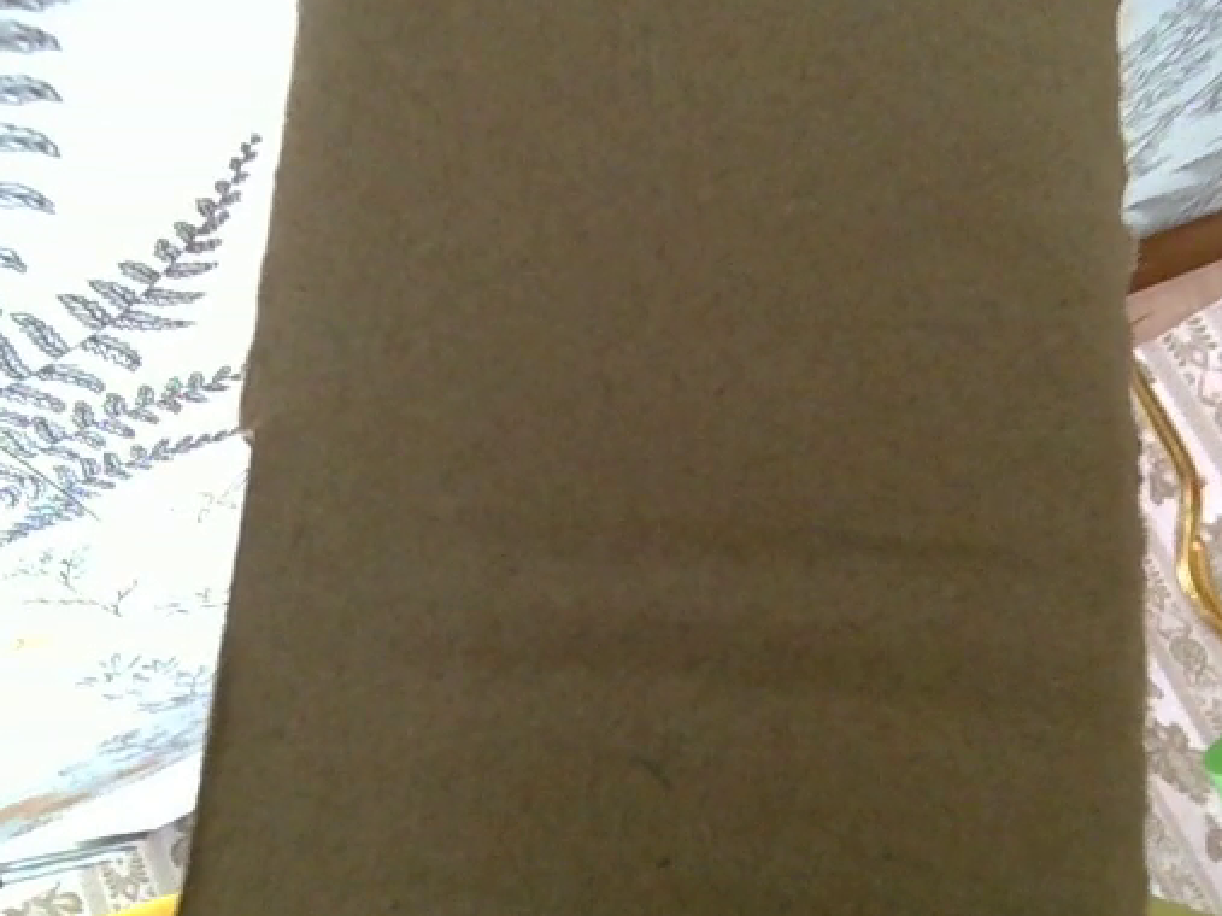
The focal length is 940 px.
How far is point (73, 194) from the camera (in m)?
0.093
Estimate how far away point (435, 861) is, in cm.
5.2
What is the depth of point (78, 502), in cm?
15.5
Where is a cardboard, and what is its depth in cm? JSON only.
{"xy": [676, 755], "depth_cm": 5.3}
